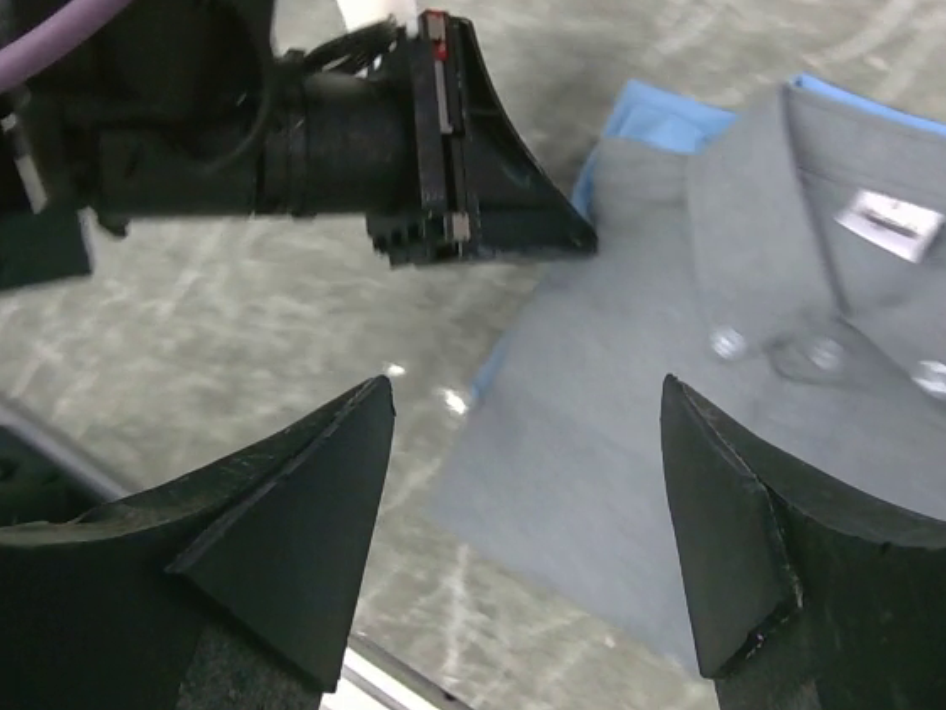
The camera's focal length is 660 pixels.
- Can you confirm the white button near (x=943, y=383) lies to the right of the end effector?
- Yes
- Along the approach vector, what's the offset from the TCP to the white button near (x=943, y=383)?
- Approx. 64 mm
